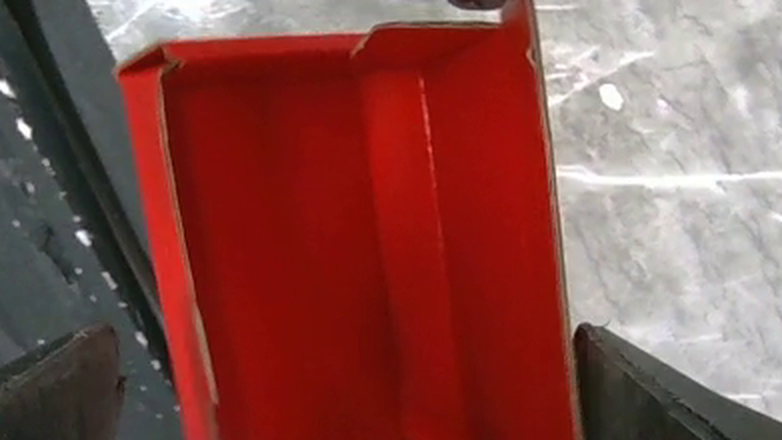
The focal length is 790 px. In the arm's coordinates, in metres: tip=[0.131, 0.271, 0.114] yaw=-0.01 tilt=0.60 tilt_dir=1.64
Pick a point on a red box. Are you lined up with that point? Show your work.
Red box: pixel (353, 221)
Spot straight below the gripper: (369, 245)
Gap right in the picture ≈ -0.004 m
Gap up in the picture ≈ 0.007 m
Picture right, in the arm's axes = (cos(yaw), sin(yaw)) = (cos(-0.01), sin(-0.01)) = (1.000, -0.010)
Picture up, in the arm's axes = (-sin(yaw), cos(yaw)) = (0.010, 1.000)
Move = gap right × picture right + gap up × picture up = -0.004 × (1.000, -0.010) + 0.007 × (0.010, 1.000) = (-0.004, 0.007) m
Target = tip + move = (0.131, 0.271) + (-0.004, 0.007) = (0.127, 0.278) m
Distance to move = √((-0.004)² + 0.007²) = 0.008 m
Lined up (within 0.02 m)? 0.008 < 0.02, so yes
